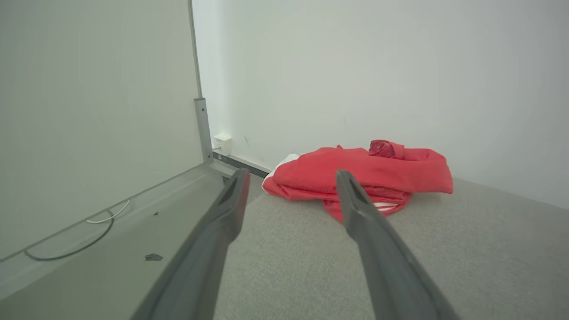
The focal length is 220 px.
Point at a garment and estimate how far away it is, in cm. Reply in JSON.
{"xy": [369, 173], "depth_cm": 31.6}
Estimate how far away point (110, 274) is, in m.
0.569
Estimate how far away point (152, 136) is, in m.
0.779
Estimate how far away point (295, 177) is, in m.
0.356
